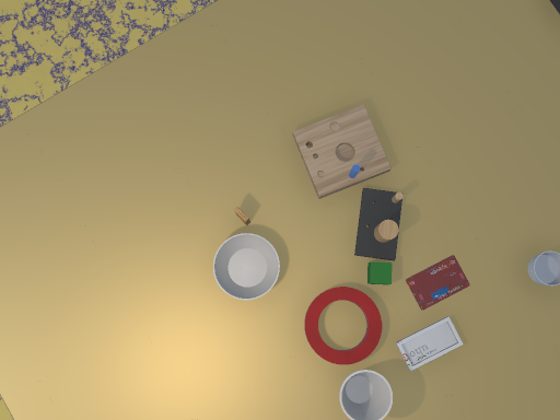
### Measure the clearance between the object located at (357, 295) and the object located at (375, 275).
about 0.7 in

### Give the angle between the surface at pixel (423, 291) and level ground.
about 0 deg

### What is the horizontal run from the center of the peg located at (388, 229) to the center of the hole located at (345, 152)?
about 5.4 in

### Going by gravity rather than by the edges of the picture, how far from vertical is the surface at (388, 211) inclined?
about 90 deg

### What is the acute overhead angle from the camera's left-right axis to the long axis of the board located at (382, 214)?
about 82 deg

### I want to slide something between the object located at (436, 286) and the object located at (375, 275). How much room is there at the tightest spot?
about 1.1 in

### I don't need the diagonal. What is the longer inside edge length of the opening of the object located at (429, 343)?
about 3.1 in

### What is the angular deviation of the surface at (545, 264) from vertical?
about 90 deg

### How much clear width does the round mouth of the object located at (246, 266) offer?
about 3.8 in

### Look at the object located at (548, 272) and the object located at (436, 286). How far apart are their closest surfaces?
about 3.6 in

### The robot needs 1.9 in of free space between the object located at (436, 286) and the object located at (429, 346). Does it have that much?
nope

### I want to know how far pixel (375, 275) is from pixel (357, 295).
about 1.7 in

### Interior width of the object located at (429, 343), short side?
about 1.4 in

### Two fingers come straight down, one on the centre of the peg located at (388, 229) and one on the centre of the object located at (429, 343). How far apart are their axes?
about 7.1 in

